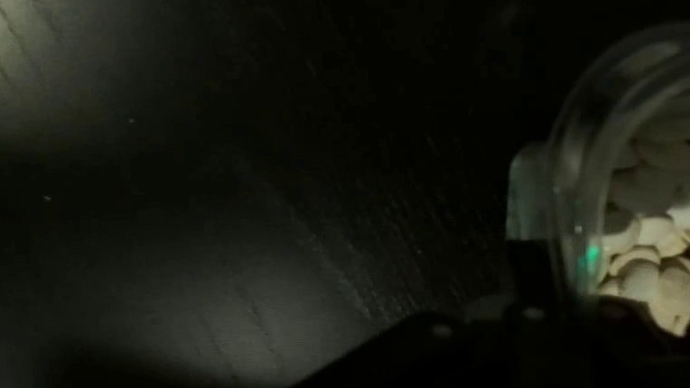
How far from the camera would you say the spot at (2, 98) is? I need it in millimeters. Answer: Estimated at 288 mm.
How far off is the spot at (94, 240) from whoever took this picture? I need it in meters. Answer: That's 0.298 m.
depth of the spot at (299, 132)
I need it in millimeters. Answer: Estimated at 294 mm.
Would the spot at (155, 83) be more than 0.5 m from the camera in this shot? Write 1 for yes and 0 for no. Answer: 0
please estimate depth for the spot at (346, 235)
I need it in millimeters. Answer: It's about 302 mm away.
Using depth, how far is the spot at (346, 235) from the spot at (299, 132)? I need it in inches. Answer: They're about 2.0 in apart.
